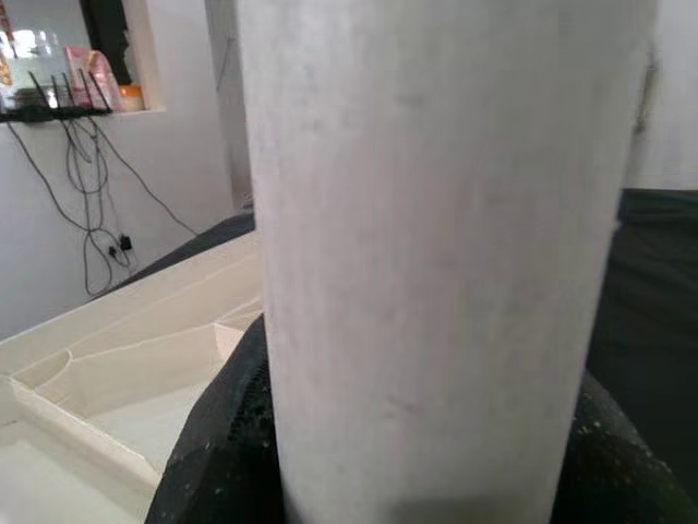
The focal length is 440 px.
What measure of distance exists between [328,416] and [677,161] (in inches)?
41.85

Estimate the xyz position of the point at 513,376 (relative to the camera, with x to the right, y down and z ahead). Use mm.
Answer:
(20, 14, 55)

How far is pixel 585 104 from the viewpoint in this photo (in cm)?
4.5

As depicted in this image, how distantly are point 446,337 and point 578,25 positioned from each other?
0.04 meters

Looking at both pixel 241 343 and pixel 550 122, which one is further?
pixel 241 343

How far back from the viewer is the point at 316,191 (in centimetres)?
5.0

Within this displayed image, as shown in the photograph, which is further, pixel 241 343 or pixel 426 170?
pixel 241 343

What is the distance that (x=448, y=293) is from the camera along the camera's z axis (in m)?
0.05

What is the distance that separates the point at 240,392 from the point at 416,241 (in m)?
0.04

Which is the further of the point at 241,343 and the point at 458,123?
the point at 241,343

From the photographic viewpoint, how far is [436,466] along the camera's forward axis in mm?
56

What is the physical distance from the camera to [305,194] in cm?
5.0

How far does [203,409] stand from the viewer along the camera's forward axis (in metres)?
0.07

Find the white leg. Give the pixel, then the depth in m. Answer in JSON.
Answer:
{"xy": [447, 250], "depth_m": 0.048}

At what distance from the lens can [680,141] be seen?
0.86 metres

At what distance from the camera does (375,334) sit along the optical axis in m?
0.05

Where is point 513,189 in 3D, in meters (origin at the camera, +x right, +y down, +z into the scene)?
(0.017, -0.008, 0.046)
